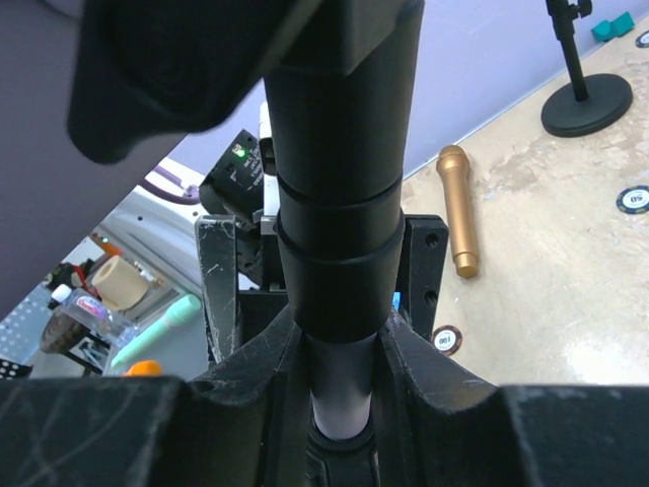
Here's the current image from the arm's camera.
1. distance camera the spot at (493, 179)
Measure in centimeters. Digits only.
62.8
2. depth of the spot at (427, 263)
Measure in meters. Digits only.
0.247
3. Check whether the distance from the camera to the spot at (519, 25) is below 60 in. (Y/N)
Y
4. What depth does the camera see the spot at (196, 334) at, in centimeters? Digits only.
83.4
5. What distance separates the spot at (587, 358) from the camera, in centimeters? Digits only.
39.9
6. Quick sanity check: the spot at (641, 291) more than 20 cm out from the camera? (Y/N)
Y
